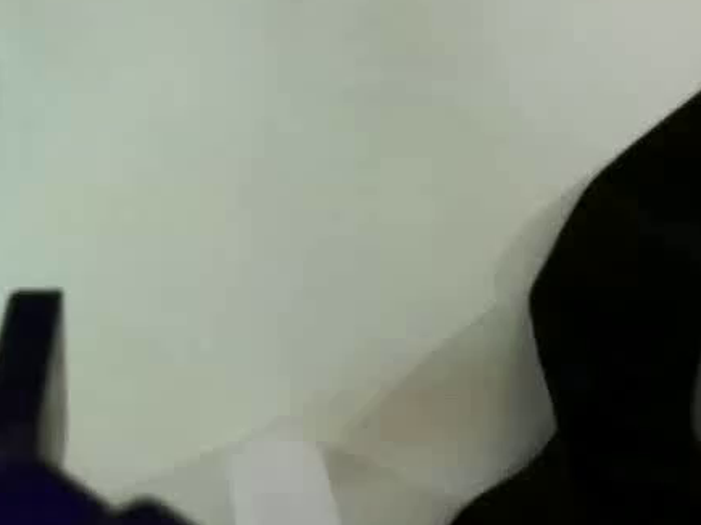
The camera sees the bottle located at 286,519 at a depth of 59.0 cm.
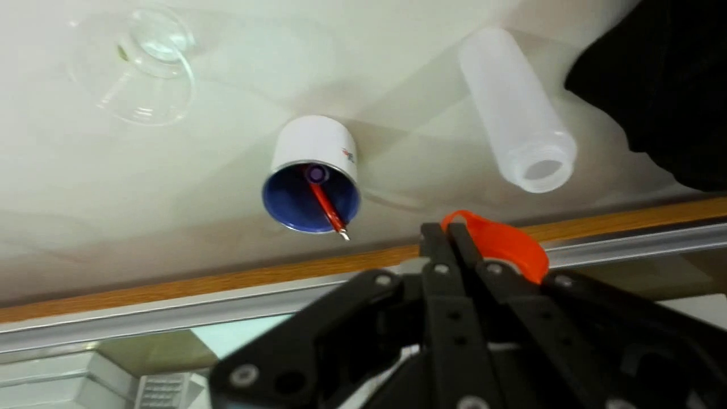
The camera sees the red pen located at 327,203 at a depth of 41.7 cm.
